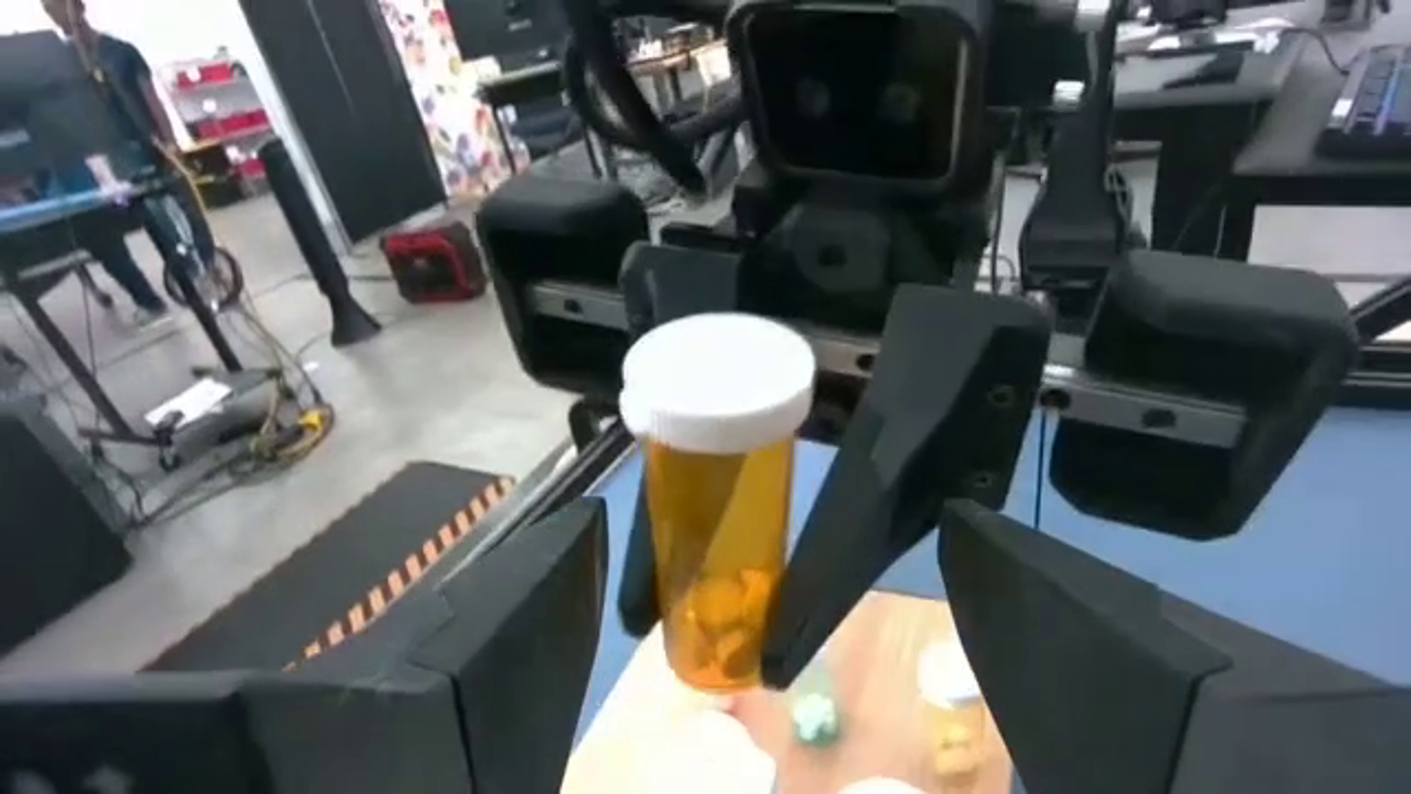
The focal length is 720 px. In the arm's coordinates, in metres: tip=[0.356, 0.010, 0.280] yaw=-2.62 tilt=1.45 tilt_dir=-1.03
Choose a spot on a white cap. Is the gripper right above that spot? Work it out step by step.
White cap: at (717, 367)
Where the gripper would land: (778, 528)
Error right in the image ≈ -0.006 m
Error up in the image ≈ 0.004 m
Image right, in the arm's axes = (cos(yaw), sin(yaw)) = (cos(-2.62), sin(-2.62)) = (-0.867, -0.498)
Image up, in the arm's axes = (-sin(yaw), cos(yaw)) = (0.498, -0.867)
Move = error right × image right + error up × image up = -0.006 × (-0.867, -0.498) + 0.004 × (0.498, -0.867) = (0.007, 0.000) m
New position = tip + move = (0.356, 0.010) + (0.007, 0.000) = (0.363, 0.010) m
Length of the move = √(0.007² + 0.000²) = 0.007 m
Lined up (within 0.02 m)? 0.007 < 0.02, so yes
